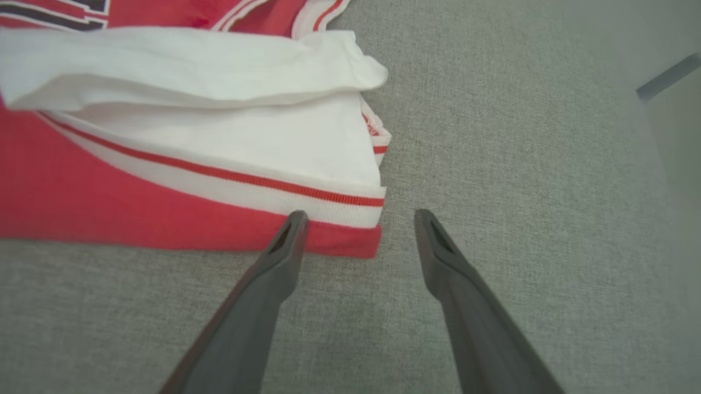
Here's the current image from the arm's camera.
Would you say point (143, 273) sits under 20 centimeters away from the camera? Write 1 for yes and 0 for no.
1
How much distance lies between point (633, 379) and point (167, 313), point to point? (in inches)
Approximately 9.3 inches.
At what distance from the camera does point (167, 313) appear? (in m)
Approximately 0.105 meters.
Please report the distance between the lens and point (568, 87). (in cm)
Approximately 19.7 centimeters.
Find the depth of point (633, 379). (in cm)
Approximately 13.6 centimeters.
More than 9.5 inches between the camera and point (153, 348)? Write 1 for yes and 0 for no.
0
